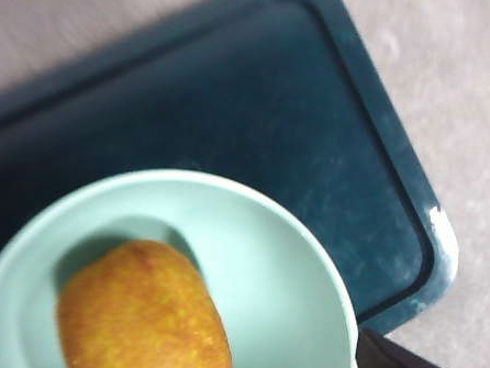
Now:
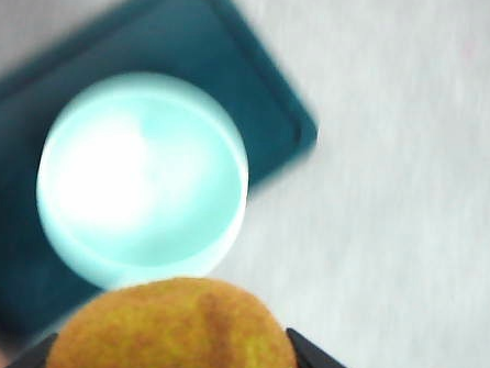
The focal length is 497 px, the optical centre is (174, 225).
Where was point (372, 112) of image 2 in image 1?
out of view
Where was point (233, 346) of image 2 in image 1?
moved
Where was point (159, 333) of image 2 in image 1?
moved
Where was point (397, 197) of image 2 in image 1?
out of view
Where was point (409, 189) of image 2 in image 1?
out of view
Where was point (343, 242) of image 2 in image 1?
out of view
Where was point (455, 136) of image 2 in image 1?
out of view
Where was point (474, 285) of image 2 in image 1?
out of view
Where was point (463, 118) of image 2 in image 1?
out of view
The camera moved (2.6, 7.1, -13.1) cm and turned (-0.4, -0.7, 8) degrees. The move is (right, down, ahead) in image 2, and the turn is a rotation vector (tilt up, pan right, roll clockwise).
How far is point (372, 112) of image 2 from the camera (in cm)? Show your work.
In image 1: out of view, so can't triangulate
Depth by eye ≈ 36.9 cm
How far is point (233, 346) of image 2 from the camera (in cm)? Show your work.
In image 1: it moved, so can't triangulate
Depth by eye ≈ 9.1 cm
